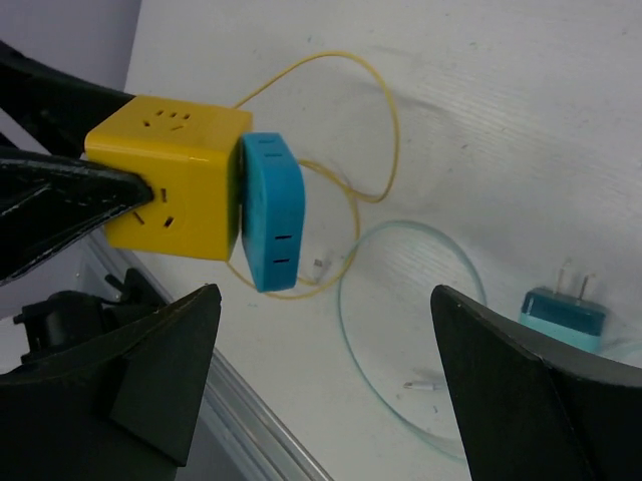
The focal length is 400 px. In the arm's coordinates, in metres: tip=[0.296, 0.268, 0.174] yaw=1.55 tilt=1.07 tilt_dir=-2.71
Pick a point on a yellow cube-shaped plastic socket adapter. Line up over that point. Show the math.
Yellow cube-shaped plastic socket adapter: at (182, 145)
Going straight down, the gripper lands at: (471, 277)
Gap right in the image ≈ -0.051 m
Gap up in the image ≈ 0.059 m
Image right, in the arm's axes = (cos(yaw), sin(yaw)) = (cos(1.55), sin(1.55)) = (0.021, 1.000)
Image up, in the arm's axes = (-sin(yaw), cos(yaw)) = (-1.000, 0.021)
Move = gap right * image right + gap up * image up = -0.051 * (0.021, 1.000) + 0.059 * (-1.000, 0.021) = (-0.060, -0.050) m
Goal = tip + move = (0.296, 0.268) + (-0.060, -0.050) = (0.236, 0.218) m
Length of the move = sqrt((-0.060)^2 + (-0.050)^2) = 0.078 m
Lined up before the move (within 0.02 m)? 0.078 >= 0.02, so no
